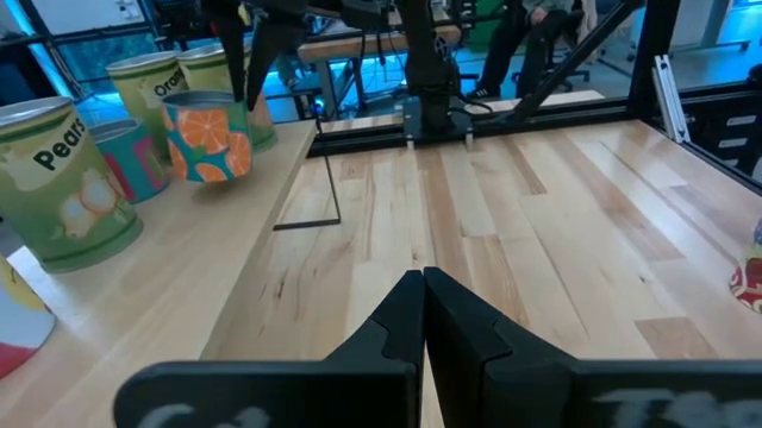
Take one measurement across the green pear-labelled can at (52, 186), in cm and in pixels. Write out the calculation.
True span: about 11.0 cm
Opposite edges: (6, 106), (96, 261)
Span in pixels = sqrt((96 - 6)^2 + (261 - 106)^2) = 179 px
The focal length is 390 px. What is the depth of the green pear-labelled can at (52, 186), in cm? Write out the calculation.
Distance = focal length * true span / span in pixels = 390 * 11.0 / 179 = 24.0 cm
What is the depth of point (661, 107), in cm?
63.6
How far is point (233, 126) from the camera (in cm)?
29.6
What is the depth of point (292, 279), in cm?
45.0
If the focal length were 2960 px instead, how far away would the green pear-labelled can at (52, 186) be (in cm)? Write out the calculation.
Distance = focal length * true span / span in pixels = 2960 * 11.0 / 179 = 181.9 cm
